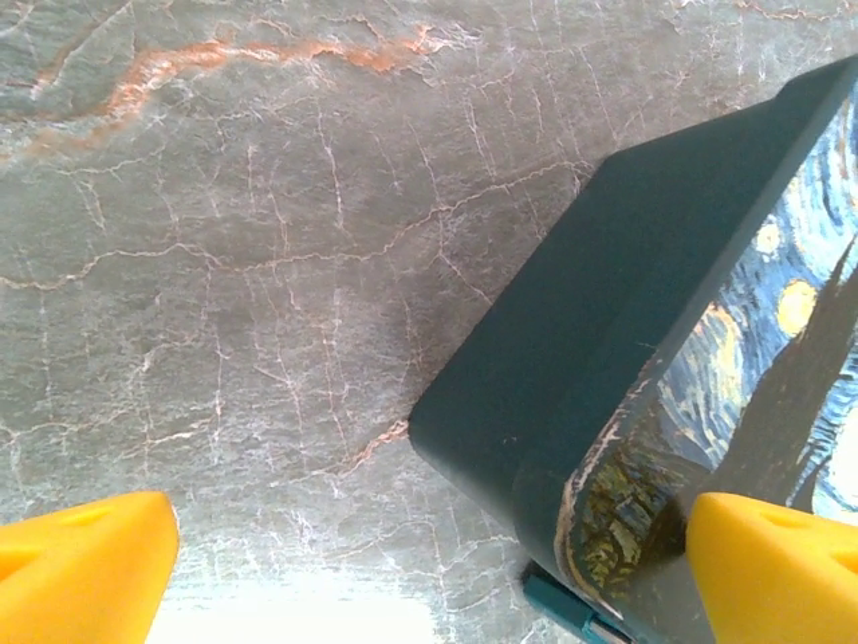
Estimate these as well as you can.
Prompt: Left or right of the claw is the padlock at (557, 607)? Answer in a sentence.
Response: In the photo, the padlock at (557, 607) is found to the right of the gripper.

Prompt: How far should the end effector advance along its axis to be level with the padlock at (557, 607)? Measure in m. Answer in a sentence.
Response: Ignoring sideways offset, the padlock at (557, 607) is ahead of the fingertips along the gripper's pointing direction by 0.040 m.

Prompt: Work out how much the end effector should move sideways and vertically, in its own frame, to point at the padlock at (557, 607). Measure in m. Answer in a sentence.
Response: The in-plane displacement from the gripper axis to the padlock at (557, 607) amounts to 0.040 m right and 0.079 m down.

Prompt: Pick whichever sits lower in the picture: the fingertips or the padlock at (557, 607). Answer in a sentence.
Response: In the picture, the padlock at (557, 607) appears lower than the fingertips.

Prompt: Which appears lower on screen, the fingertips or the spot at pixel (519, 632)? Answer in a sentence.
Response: In the camera image, the spot at pixel (519, 632) appears lower than the fingertips.

